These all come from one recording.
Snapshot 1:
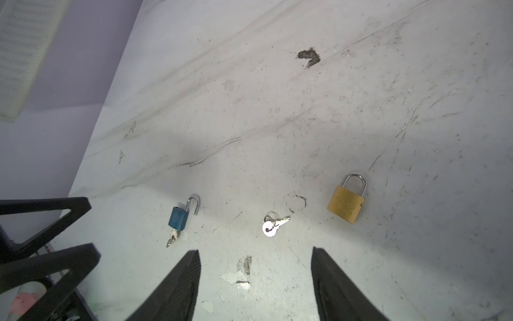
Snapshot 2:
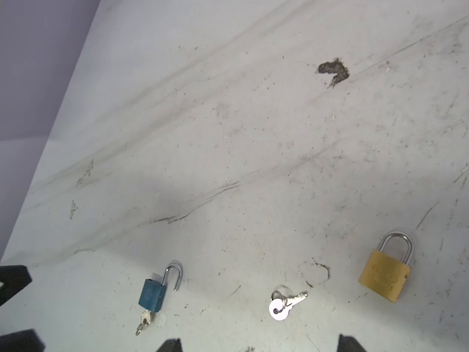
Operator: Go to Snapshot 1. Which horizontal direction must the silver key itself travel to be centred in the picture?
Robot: Right.
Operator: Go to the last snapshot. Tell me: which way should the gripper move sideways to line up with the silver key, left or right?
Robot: Left.
